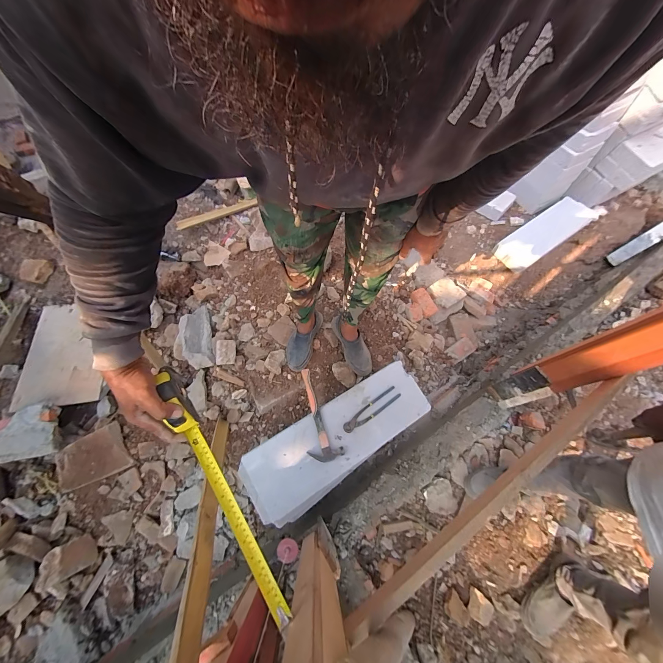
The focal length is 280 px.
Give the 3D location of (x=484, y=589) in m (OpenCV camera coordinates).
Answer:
(0.554, 0.931, 1.025)

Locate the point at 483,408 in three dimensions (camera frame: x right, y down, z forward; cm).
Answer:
(60.8, 30.8, 113.3)

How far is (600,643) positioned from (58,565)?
176.8cm

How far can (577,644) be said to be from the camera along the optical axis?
37.08 inches

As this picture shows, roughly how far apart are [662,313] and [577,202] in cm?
152.4

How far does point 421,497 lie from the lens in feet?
3.829

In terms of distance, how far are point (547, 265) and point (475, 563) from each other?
62.49 inches

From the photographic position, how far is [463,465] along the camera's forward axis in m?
1.204

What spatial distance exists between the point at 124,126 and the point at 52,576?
1.341 meters

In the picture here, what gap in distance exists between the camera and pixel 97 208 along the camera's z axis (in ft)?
1.085

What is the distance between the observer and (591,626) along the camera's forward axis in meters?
0.938

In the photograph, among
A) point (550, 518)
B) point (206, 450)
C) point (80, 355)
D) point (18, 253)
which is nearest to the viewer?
point (206, 450)

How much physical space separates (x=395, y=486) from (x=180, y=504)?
79.1cm

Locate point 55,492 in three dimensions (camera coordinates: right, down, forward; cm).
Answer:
(-101.4, 59.4, 104.4)

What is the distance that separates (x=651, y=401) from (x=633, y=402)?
0.058 metres

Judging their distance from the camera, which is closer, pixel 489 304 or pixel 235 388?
pixel 235 388

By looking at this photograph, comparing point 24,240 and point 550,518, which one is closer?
point 550,518

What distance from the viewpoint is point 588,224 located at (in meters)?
1.686

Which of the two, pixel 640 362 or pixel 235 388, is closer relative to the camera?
pixel 640 362

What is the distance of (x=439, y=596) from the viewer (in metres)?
1.057

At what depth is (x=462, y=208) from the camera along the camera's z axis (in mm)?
506

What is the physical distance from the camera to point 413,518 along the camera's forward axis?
1143mm

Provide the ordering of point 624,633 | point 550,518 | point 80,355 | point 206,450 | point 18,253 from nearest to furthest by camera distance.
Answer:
point 206,450 < point 624,633 < point 550,518 < point 80,355 < point 18,253
